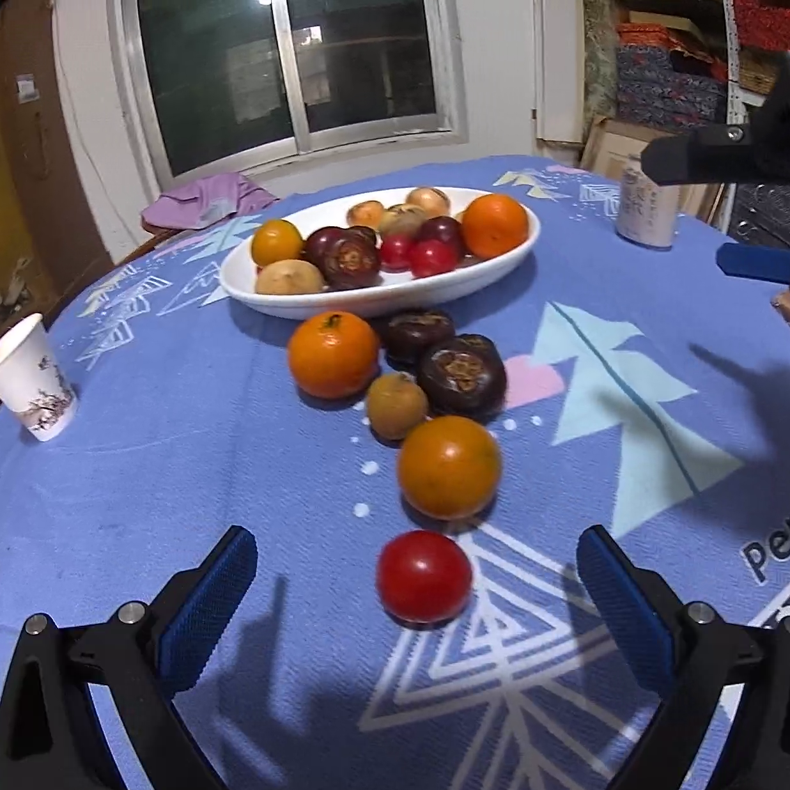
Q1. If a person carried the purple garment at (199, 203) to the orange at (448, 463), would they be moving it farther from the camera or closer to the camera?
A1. closer

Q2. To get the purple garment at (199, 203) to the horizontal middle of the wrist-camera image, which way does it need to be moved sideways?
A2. right

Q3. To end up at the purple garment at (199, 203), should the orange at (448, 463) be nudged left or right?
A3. left

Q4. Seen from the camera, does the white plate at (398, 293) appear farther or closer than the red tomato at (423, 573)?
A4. farther

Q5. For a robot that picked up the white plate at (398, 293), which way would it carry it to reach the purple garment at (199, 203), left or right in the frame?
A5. left

